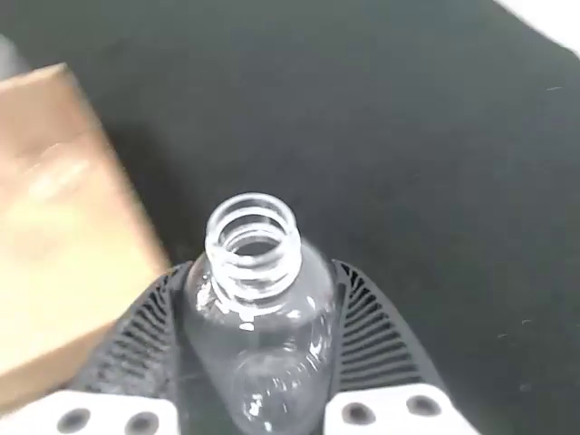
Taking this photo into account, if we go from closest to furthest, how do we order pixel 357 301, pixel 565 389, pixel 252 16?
pixel 357 301 → pixel 565 389 → pixel 252 16

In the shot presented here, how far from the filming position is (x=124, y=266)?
0.739 ft

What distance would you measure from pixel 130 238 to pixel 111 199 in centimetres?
2.9

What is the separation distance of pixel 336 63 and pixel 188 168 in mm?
129

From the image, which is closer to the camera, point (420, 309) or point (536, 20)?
point (420, 309)

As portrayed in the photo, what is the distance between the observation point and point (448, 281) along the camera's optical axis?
23.1 cm

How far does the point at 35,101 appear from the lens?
0.237m

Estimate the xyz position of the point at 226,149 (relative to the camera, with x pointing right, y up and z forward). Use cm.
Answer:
(-3.7, 4.1, 26.0)

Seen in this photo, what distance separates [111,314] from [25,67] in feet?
0.623

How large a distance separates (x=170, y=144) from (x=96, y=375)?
0.642 feet

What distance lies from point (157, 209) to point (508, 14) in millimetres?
297

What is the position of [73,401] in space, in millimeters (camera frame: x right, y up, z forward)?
(-39, -35, 76)

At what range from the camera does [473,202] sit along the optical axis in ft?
0.818

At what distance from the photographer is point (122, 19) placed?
1.005ft

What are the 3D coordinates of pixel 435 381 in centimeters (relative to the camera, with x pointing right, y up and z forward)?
(3.0, -3.3, 8.3)

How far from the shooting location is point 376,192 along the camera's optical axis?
9.86 inches

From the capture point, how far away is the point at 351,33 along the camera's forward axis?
30.3cm

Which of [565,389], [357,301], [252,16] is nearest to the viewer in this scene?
[357,301]

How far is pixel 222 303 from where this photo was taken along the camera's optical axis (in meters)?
0.111

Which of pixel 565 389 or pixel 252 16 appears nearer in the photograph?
pixel 565 389

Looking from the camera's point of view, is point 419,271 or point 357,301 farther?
point 419,271

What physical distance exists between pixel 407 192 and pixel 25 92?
0.745ft

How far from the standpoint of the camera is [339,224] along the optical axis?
0.793 ft
